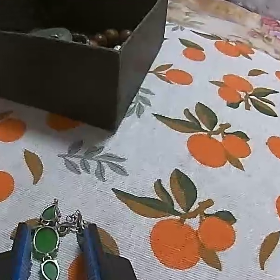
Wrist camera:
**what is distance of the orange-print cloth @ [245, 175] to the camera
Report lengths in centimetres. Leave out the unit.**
16.6

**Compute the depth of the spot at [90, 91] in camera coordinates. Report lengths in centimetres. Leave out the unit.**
15.6

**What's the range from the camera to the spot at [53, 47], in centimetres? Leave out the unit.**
14.0

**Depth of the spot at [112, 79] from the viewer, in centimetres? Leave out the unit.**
14.5

